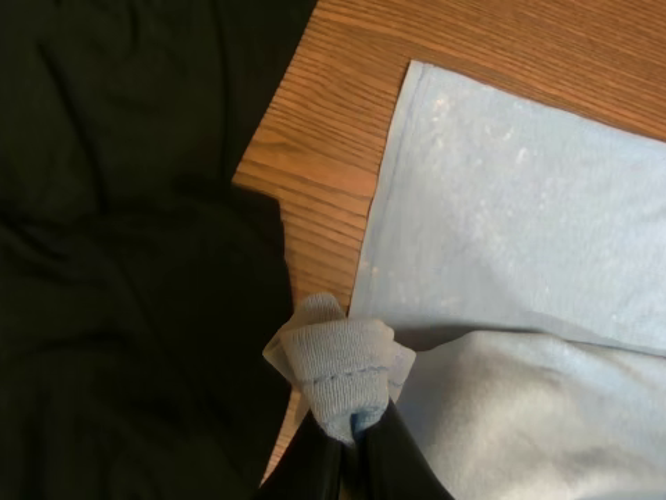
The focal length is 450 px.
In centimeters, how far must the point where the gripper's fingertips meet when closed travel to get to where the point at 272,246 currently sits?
18.8

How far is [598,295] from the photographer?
28.2 centimetres

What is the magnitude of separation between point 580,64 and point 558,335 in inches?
6.88

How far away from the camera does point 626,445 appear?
0.920 feet

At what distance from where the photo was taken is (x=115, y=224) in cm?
26.6

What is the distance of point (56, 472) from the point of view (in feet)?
0.901

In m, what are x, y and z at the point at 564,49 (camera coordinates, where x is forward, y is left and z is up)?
(0.280, -0.148, 0.128)

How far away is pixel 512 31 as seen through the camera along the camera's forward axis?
280mm

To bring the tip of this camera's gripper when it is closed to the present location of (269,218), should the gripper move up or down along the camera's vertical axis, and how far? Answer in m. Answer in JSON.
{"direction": "up", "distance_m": 0.053}

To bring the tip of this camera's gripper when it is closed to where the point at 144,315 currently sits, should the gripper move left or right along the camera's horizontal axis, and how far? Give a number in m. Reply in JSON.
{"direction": "left", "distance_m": 0.115}

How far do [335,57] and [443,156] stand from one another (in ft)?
0.300

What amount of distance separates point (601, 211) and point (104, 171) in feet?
1.009

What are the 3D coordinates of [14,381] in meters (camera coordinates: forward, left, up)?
(0.270, 0.186, -0.077)

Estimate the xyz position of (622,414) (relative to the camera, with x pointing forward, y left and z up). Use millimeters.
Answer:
(281, -188, -107)

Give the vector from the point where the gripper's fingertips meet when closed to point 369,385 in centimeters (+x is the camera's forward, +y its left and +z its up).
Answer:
(-1.8, -0.3, 1.1)

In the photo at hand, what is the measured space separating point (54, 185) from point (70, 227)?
0.084 feet

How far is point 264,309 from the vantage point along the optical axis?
276 mm

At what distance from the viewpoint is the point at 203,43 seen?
269mm

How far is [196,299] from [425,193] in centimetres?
15.4

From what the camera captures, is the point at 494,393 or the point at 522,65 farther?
the point at 522,65

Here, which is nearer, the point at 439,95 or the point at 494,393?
the point at 494,393

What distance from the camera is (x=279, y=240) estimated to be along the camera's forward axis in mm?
279

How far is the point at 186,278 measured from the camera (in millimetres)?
272

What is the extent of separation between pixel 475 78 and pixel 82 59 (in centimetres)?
23.5
